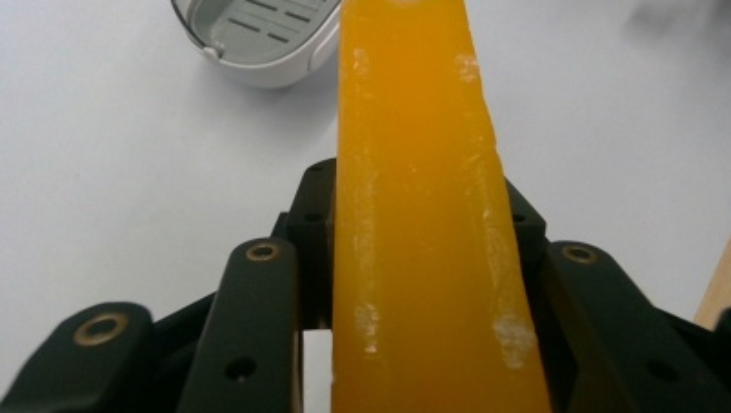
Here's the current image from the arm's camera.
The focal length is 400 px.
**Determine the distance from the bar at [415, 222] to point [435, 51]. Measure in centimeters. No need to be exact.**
5cm.

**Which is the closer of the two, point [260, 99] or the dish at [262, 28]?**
The dish at [262, 28].

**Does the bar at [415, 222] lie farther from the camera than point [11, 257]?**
No.

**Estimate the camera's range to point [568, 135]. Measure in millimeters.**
249mm.

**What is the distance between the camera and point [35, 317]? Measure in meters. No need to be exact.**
0.21m.

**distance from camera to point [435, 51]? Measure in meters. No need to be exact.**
0.10m.

